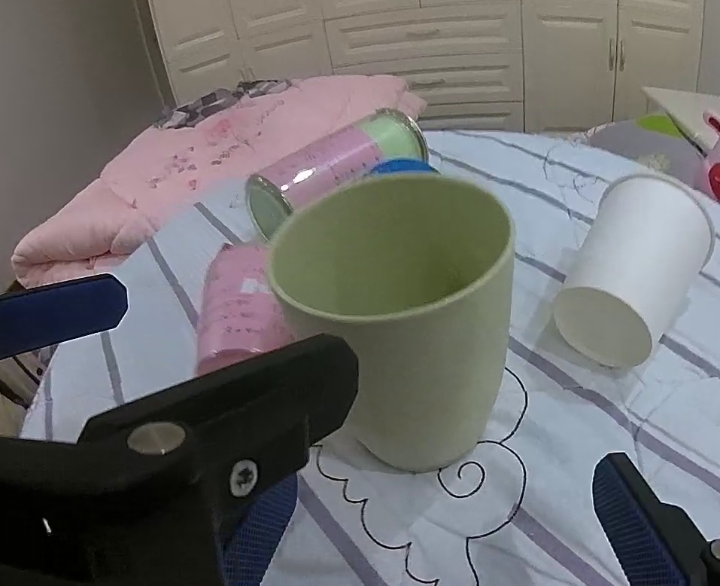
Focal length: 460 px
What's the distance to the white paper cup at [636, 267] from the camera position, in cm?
17.9 cm

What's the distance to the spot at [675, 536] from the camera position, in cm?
6.3 cm

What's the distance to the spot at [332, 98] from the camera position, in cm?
125.1 cm

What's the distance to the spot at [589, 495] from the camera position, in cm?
15.5 cm

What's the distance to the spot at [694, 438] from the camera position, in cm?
15.8 cm

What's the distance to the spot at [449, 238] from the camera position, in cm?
16.9 cm

